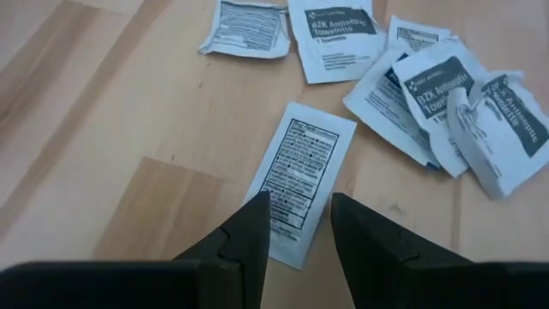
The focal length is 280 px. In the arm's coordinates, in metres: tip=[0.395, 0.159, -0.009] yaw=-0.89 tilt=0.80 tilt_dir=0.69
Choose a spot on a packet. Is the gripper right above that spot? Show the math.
Packet: pixel (249, 33)
Going straight down, the gripper lands at: (303, 203)
Error right in the image ≈ -0.025 m
Error up in the image ≈ 0.088 m
Image right, in the arm's axes = (cos(yaw), sin(yaw)) = (cos(-0.89), sin(-0.89)) = (0.629, -0.777)
Image up, in the arm's axes = (-sin(yaw), cos(yaw)) = (0.777, 0.629)
Move = error right · image right + error up · image up = -0.025 · (0.629, -0.777) + 0.088 · (0.777, 0.629) = (0.053, 0.075) m
Target = tip + move = (0.395, 0.159) + (0.053, 0.075) = (0.448, 0.234) m
Length of the move = √(0.053² + 0.075²) = 0.092 m
Lined up (within 0.02 m)? 0.092 ≥ 0.02, so no
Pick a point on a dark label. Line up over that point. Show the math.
Dark label: pixel (332, 21)
Going straight down, the gripper lands at: (303, 203)
Error right in the image ≈ 0.019 m
Error up in the image ≈ 0.098 m
Image right, in the arm's axes = (cos(yaw), sin(yaw)) = (cos(-0.89), sin(-0.89)) = (0.629, -0.777)
Image up, in the arm's axes = (-sin(yaw), cos(yaw)) = (0.777, 0.629)
Move = error right · image right + error up · image up = 0.019 · (0.629, -0.777) + 0.098 · (0.777, 0.629) = (0.088, 0.047) m
Target = tip + move = (0.395, 0.159) + (0.088, 0.047) = (0.483, 0.206) m
Length of the move = √(0.088² + 0.047²) = 0.100 m
Already lined up (within 0.02 m)? 0.100 ≥ 0.02, so no
